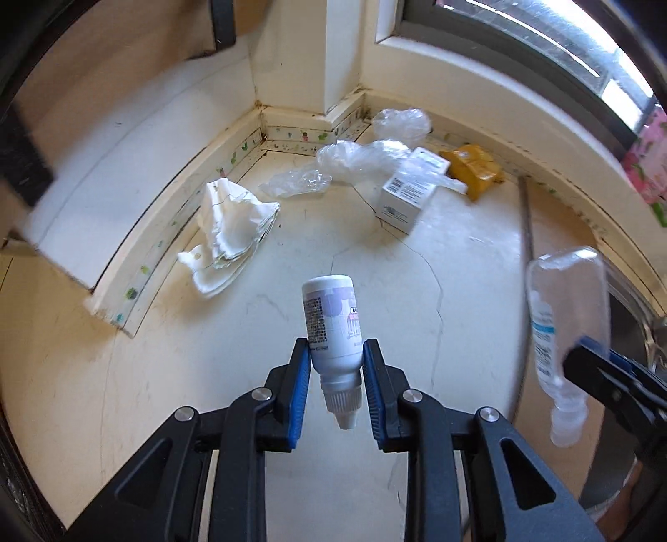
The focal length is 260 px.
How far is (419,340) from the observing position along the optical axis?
145 mm

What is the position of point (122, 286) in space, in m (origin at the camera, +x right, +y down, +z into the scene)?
(-0.167, 0.003, 0.154)

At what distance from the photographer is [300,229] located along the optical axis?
0.577 ft

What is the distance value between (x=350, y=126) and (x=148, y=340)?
0.27m

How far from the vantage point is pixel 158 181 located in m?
0.17

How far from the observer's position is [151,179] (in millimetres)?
165

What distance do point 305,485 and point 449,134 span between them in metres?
0.34

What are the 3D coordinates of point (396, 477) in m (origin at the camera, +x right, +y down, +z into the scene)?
(0.036, 0.109, 0.111)

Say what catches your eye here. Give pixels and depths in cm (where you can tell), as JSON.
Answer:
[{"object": "clear bottle", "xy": [567, 317]}, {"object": "white carton", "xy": [407, 196], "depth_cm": 16.0}, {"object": "pale counter", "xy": [259, 334], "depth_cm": 14.5}, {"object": "crumpled white tissue", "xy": [234, 225]}, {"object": "small white dropper bottle", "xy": [332, 325], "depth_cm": 10.6}, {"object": "yellow packet", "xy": [475, 169], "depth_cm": 19.7}]

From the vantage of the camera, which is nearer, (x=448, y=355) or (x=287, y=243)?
(x=448, y=355)

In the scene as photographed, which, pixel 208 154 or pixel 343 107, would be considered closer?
pixel 208 154

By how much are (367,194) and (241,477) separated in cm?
19.3

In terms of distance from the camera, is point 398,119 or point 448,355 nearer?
point 448,355

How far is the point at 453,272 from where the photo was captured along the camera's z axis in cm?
16.5

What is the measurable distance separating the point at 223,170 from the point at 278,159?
52 millimetres

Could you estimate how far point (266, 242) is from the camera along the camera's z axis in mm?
171

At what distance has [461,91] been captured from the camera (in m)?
0.21

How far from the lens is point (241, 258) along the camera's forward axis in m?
0.17
